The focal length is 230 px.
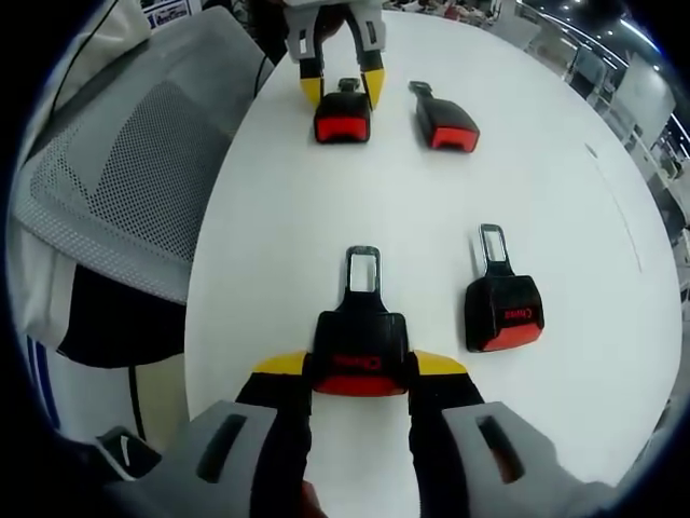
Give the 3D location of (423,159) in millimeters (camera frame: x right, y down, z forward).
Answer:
(69, -96, 196)

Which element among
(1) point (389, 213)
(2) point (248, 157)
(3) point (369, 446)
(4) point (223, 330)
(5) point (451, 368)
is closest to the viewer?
(5) point (451, 368)

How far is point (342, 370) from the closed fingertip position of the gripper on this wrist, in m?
0.023

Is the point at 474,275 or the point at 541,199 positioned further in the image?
the point at 541,199

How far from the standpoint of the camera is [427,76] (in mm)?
272

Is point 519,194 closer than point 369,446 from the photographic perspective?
No

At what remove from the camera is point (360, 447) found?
106 mm

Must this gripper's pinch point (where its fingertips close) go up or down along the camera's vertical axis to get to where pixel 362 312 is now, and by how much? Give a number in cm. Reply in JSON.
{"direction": "up", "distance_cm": 3.2}

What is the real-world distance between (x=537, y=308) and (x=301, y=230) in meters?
0.175

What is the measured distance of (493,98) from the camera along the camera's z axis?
255 millimetres

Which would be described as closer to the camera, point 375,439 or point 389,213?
point 375,439

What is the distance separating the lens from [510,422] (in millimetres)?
44

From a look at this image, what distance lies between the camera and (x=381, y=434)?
11.0 cm

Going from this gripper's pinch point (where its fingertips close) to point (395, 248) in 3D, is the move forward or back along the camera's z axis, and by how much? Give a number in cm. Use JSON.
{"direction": "forward", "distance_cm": 3.4}

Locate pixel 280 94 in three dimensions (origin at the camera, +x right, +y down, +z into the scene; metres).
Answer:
(-0.101, -0.239, 0.257)

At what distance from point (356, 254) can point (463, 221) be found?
0.303ft

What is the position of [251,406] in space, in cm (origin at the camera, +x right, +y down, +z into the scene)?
(-3.3, 5.0, 6.0)

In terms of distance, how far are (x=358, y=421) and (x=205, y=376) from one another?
0.354ft

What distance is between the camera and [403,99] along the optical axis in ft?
0.793

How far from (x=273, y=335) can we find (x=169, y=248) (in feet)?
0.396

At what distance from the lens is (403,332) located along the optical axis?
12.0cm

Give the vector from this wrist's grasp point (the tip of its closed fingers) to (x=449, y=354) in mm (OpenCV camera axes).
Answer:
(59, 0, 4)

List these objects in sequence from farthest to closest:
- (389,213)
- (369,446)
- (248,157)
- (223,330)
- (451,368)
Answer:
1. (248,157)
2. (389,213)
3. (223,330)
4. (369,446)
5. (451,368)

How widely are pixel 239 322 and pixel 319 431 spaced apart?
0.290ft

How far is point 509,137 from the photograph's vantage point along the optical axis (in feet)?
0.729

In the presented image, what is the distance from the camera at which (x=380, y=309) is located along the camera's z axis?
0.131 meters

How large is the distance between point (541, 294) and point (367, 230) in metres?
0.160
